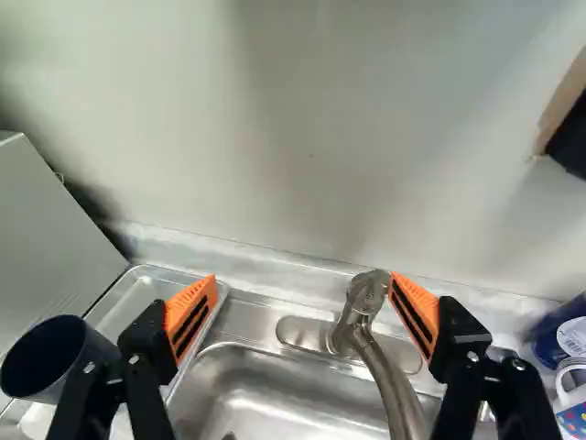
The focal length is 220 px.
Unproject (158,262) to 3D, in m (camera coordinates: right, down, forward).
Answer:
(-0.335, 0.080, 0.511)

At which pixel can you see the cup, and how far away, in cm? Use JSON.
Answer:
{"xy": [56, 357], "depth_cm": 27.0}

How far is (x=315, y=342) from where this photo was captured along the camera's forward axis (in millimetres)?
403

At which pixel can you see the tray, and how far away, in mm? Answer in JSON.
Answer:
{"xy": [137, 283], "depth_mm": 483}

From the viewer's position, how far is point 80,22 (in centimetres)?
23.4

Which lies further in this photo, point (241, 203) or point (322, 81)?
point (241, 203)

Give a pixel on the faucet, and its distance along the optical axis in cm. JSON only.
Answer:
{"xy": [373, 343], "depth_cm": 25.8}

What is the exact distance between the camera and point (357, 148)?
26.9cm

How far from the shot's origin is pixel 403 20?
18.4cm

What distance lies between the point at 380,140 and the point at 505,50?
12.4cm

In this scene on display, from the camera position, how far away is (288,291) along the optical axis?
472mm

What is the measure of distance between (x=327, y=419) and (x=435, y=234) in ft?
1.472

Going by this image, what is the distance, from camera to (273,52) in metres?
0.220

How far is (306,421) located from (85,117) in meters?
0.691

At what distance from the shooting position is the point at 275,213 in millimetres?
375

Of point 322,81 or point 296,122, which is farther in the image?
point 296,122

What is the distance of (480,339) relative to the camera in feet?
0.338

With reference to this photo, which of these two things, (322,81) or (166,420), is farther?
(322,81)

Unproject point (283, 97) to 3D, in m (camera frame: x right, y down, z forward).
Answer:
(-0.021, -0.148, 0.248)

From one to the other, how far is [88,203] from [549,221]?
82.0 cm
